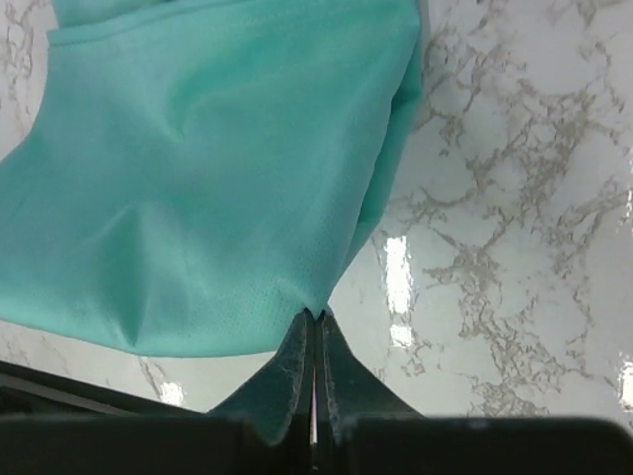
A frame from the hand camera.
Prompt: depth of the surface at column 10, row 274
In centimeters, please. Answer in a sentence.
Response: The range from the camera to the surface at column 10, row 274 is 20.7 cm.

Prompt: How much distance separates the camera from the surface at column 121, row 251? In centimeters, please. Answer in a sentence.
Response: Relative to the camera, the surface at column 121, row 251 sits at a depth of 20.1 cm.

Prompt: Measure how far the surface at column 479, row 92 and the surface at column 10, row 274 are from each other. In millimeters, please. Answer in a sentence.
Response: The surface at column 479, row 92 and the surface at column 10, row 274 sit about 209 mm from each other.

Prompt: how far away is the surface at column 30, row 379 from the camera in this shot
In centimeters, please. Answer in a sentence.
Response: Seen from the camera, the surface at column 30, row 379 lies at a depth of 43.2 cm.

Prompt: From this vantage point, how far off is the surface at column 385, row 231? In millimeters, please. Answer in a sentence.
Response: The surface at column 385, row 231 sits 238 mm from the camera.

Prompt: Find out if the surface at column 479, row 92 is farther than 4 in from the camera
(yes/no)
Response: yes

